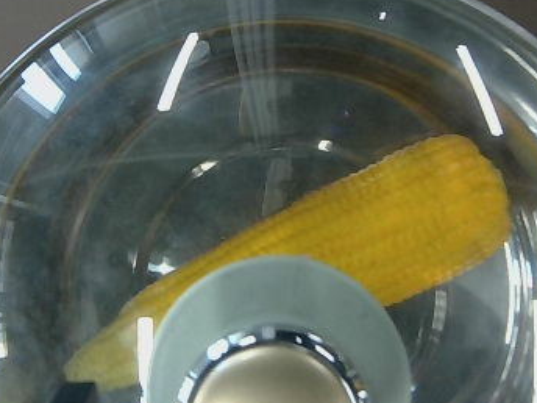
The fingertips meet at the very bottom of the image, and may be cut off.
Work out where to send the fingers, relative to themselves, to reach the lid.
85 mm to the left, 19 mm up, 114 mm forward

How big is the gap between the gripper tips and the corn?
approx. 108 mm

